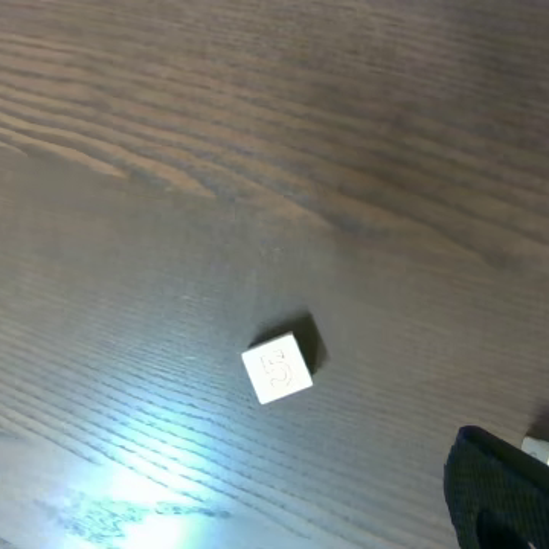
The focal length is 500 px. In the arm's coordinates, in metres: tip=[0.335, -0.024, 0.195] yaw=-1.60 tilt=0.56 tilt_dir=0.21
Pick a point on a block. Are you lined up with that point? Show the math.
Block: at (276, 366)
Going straight down, the gripper lands at: (259, 366)
Offset right in the image ≈ 0.010 m
Offset up in the image ≈ 0.000 m
Image right, in the arm's axes = (cos(yaw), sin(yaw)) = (cos(-1.60), sin(-1.60)) = (-0.029, -1.000)
Image up, in the arm's axes = (-sin(yaw), cos(yaw)) = (1.000, -0.029)
Move = offset right * image right + offset up * image up = 0.010 * (-0.029, -1.000) + 0.000 * (1.000, -0.029) = (0.000, -0.010) m
New position = tip + move = (0.335, -0.024) + (0.000, -0.010) = (0.335, -0.034) m
Distance to move = sqrt(0.000^2 + (-0.010)^2) = 0.010 m
Lined up (within 0.02 m)? 0.010 < 0.02, so yes
